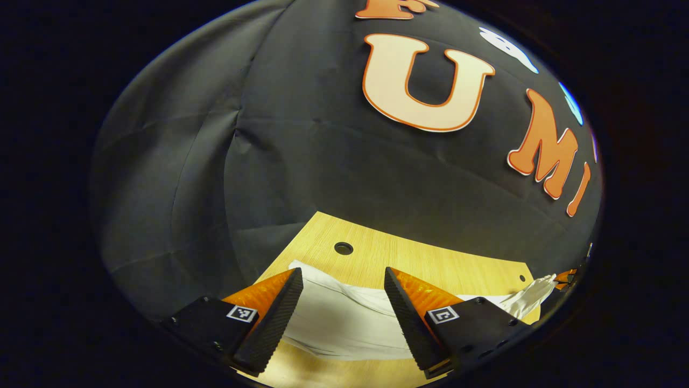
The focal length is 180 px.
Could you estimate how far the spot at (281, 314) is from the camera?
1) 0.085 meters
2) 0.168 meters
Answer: 1)
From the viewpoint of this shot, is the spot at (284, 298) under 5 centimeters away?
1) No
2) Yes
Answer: 1)
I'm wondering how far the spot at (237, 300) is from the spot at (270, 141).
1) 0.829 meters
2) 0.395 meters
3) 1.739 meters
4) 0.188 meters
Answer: 2)
